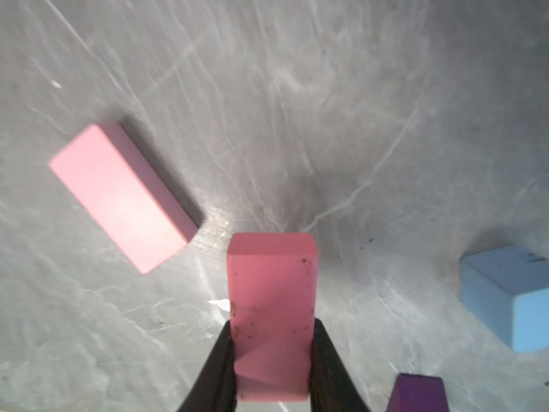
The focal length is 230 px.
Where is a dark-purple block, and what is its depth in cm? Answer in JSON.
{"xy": [418, 392], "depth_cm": 14.1}
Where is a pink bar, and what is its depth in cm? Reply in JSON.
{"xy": [272, 285], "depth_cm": 7.5}
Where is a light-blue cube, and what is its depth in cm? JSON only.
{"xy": [525, 299], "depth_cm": 9.6}
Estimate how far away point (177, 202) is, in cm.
11.6
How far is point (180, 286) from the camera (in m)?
0.13
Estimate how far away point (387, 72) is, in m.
0.10
